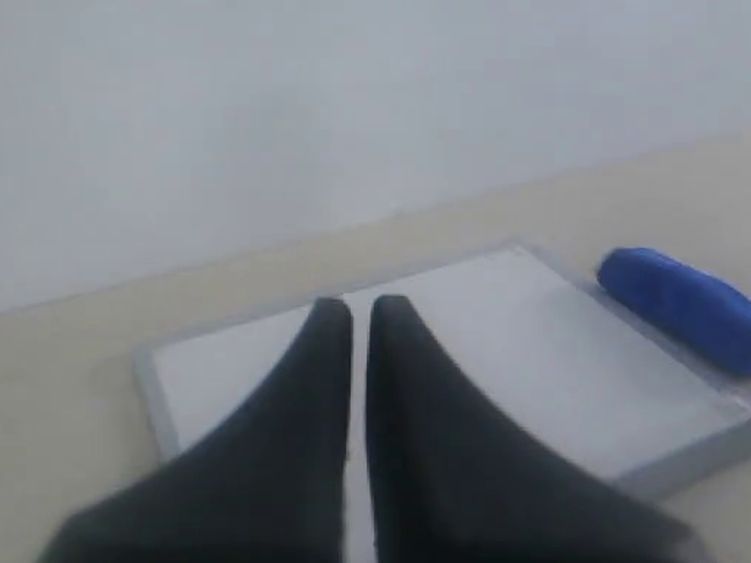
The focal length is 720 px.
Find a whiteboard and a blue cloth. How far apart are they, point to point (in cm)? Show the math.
Whiteboard: pixel (543, 362), depth ≈ 57.5 cm
Blue cloth: pixel (697, 308), depth ≈ 58.6 cm
Offset across the image ≈ 13.3 cm
Depth offset = 58.6 - 57.5 = 1.1 cm
Straight-line distance = √(offset across the image² + depth offset²) = √(13.3² + 1.1²) = 13.3 cm
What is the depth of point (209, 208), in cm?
71.4
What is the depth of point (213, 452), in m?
0.07
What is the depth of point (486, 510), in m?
0.06
